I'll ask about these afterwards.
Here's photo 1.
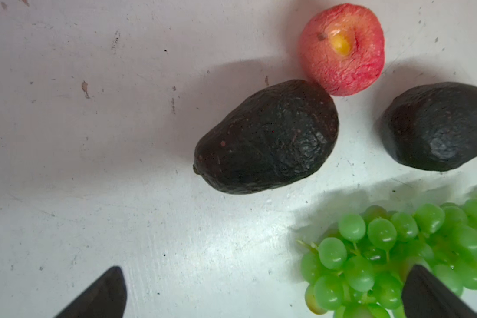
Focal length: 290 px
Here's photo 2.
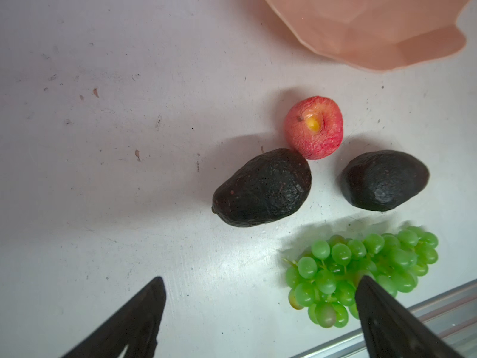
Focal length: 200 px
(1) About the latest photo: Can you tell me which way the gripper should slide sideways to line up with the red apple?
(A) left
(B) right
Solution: B
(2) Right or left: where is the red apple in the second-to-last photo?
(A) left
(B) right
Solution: B
